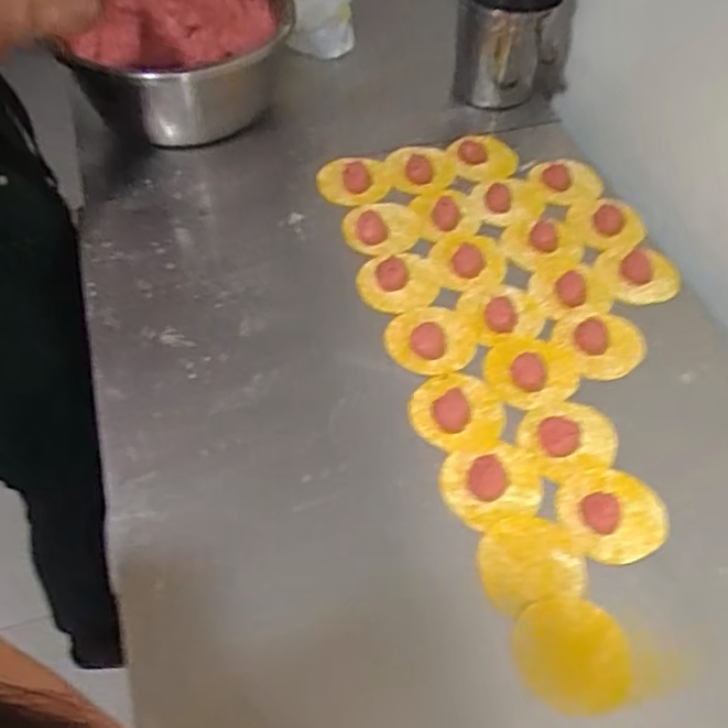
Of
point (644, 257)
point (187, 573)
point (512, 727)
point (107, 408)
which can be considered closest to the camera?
point (512, 727)

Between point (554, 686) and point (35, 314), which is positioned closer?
point (554, 686)

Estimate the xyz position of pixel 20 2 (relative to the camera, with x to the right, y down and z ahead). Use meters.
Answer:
(-0.319, -0.335, 0.666)

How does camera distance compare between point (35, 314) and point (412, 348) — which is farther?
point (35, 314)

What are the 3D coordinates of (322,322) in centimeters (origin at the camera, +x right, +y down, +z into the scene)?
(-4.2, -4.2, 71.5)

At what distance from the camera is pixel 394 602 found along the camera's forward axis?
1.767 ft

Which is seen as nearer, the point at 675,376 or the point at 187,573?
the point at 187,573

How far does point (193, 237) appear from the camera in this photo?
31.22 inches

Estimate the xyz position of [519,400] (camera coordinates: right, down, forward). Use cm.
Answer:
(14.3, 3.4, 66.0)

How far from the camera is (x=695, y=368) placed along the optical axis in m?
0.670

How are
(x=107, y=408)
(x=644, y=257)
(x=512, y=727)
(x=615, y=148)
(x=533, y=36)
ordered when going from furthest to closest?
1. (x=615, y=148)
2. (x=533, y=36)
3. (x=644, y=257)
4. (x=107, y=408)
5. (x=512, y=727)

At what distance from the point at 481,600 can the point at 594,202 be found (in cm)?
47.8

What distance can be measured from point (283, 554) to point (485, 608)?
16.0 cm

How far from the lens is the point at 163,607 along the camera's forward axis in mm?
542

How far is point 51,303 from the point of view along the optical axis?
2.548ft

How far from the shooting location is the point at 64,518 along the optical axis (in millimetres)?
1020

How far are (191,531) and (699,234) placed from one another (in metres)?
0.757

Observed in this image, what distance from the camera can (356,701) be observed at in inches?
19.89

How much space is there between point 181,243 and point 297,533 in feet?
1.211

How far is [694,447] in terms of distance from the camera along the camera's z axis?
0.626 meters

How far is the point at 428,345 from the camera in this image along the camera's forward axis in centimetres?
68.2

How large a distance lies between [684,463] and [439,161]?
436 mm

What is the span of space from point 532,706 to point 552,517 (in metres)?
0.149
